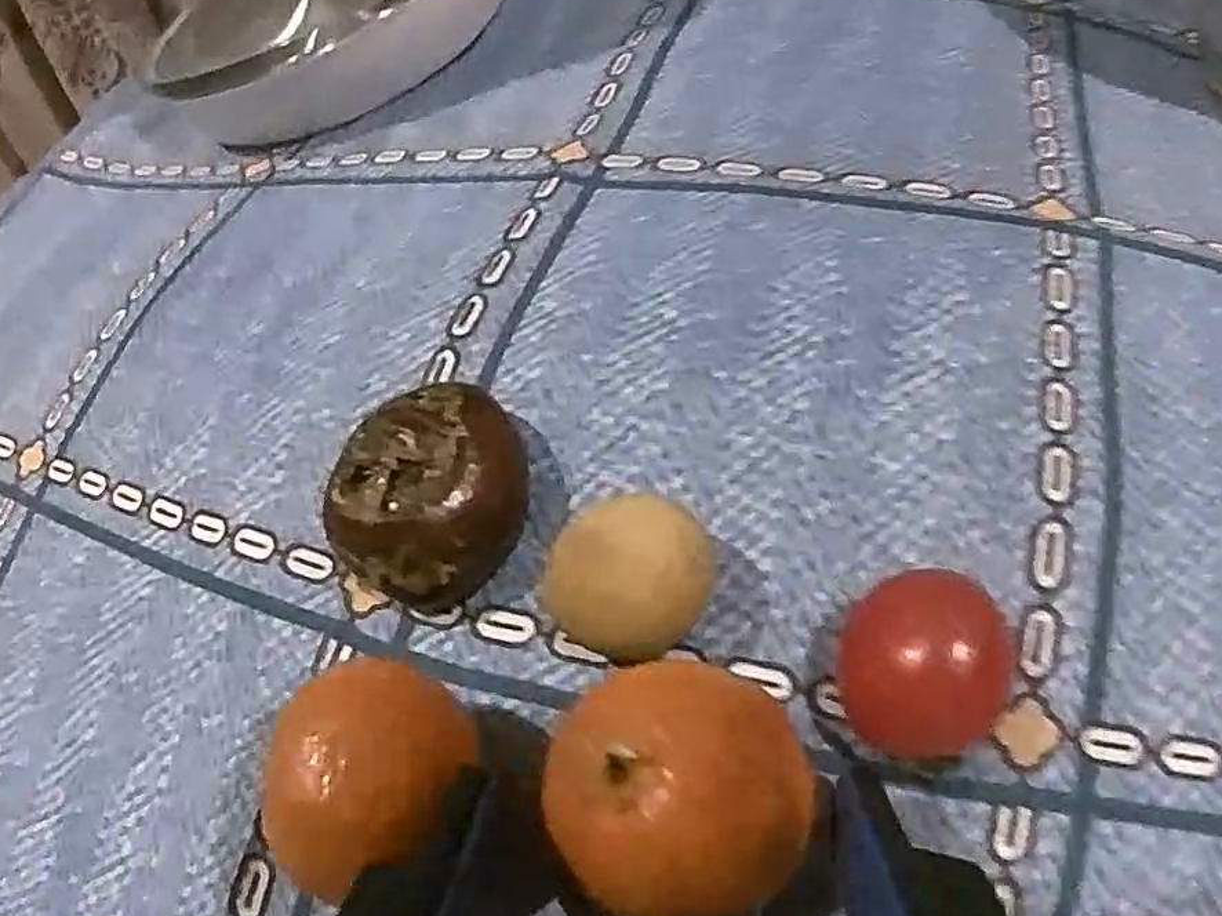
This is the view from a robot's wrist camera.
Operator: Let's figure out how wide the small pale fruit at pixel 629,577 is.
Robot: 27 millimetres
Operator: Set the gripper width for the red fruit at pixel 926,660: how wide is it?
Robot: 29 millimetres
Operator: Which one is deeper in the image, the blue checked tablecloth at pixel 813,335 or the dark brown fruit at pixel 426,508?
Robot: the blue checked tablecloth
